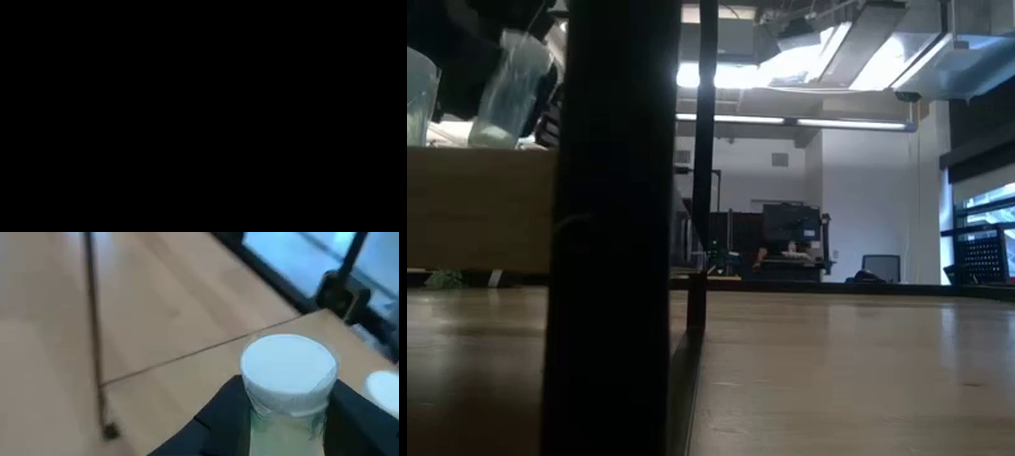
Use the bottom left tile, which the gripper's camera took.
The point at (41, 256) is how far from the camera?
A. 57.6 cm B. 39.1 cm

B

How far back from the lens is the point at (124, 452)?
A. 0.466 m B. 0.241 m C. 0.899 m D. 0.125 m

B

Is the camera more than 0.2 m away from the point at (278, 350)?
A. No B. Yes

A

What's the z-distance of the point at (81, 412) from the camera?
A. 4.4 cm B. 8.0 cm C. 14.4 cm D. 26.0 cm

D

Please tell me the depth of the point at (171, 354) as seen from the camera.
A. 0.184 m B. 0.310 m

B

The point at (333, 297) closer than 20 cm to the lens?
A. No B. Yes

A

